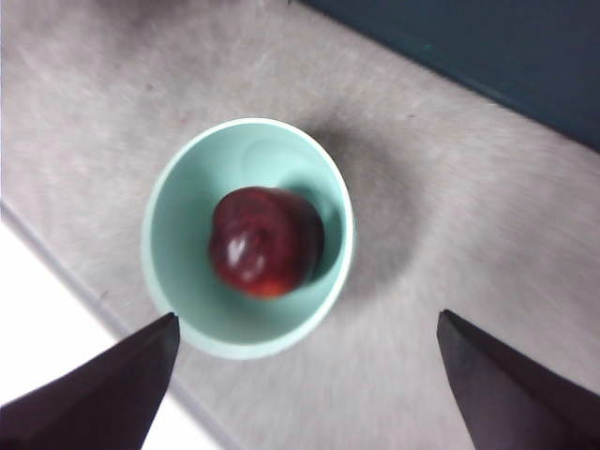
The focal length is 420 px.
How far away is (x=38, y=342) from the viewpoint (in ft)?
1.077

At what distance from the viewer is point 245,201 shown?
21.9cm

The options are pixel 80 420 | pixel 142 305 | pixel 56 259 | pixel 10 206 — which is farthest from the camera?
pixel 10 206

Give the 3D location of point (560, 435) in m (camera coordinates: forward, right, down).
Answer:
(0.071, 0.042, 0.036)

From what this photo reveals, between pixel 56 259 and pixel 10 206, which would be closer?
pixel 56 259

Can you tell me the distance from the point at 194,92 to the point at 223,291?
0.480 ft

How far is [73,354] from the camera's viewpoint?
12.41 inches

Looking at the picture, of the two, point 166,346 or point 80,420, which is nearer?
point 80,420

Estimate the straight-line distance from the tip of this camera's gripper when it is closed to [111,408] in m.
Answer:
0.055

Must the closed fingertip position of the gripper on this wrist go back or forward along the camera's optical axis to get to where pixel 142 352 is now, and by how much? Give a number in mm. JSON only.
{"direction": "back", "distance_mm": 24}

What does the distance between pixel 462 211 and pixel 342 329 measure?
0.096m

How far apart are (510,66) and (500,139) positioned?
0.130ft

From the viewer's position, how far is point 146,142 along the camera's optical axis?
314mm

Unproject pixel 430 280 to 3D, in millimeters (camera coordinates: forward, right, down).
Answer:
(235, 68, 32)

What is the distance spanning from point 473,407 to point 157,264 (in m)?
0.193

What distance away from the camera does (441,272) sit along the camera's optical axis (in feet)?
0.766

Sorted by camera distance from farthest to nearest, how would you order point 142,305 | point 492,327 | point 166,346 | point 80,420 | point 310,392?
point 142,305 > point 310,392 > point 492,327 > point 166,346 > point 80,420

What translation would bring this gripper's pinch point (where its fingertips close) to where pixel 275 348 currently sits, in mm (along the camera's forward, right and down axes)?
(81, -17, 30)

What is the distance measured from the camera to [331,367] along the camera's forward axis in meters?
0.249

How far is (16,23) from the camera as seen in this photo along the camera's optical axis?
0.381m

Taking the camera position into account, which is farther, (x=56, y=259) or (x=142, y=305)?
(x=56, y=259)

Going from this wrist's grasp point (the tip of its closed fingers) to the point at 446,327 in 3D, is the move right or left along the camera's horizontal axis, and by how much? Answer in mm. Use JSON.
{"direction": "right", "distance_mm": 36}

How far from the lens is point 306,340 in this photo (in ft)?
0.840

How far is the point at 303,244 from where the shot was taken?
223mm

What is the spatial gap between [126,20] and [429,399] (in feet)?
1.138

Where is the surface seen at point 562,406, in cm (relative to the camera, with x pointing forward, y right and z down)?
(7.3, 4.4, 3.2)

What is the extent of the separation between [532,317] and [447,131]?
109 mm
